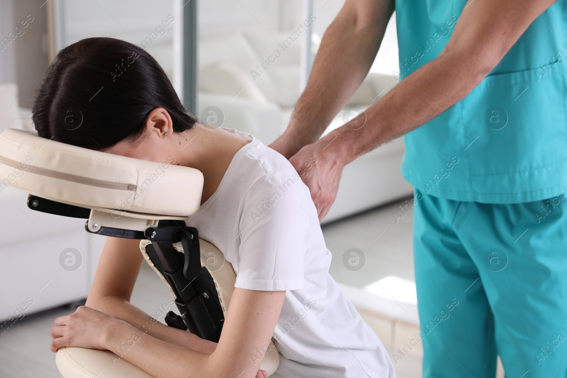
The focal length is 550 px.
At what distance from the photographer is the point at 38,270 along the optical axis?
2.39 metres

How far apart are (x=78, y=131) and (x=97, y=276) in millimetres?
396

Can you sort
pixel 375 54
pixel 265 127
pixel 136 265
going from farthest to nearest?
pixel 265 127 → pixel 375 54 → pixel 136 265

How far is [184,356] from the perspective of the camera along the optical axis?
837 millimetres

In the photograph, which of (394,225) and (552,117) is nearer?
(552,117)

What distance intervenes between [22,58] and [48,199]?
3.55 m

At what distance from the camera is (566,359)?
1132 mm

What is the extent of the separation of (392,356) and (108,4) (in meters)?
2.52

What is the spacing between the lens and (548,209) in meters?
1.10

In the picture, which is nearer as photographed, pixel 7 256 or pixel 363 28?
pixel 363 28

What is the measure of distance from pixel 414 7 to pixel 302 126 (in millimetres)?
375

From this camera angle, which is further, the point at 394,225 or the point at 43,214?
the point at 394,225

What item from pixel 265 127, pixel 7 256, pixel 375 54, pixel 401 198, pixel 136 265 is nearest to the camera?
pixel 136 265

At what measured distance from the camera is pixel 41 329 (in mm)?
2406

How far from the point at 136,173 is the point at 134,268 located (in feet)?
1.48

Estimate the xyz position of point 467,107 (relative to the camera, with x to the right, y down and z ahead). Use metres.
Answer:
(0.38, -0.17, 1.14)

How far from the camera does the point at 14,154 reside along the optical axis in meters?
0.69

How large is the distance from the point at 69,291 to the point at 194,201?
2.02 meters

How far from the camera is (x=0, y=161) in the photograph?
0.71m

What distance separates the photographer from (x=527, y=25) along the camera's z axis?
3.15 feet

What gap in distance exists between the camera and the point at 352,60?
1244 mm

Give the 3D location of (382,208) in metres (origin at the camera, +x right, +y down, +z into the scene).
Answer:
(0.65, 0.13, 3.65)

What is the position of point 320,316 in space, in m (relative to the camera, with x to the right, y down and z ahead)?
(0.06, 0.22, 0.93)
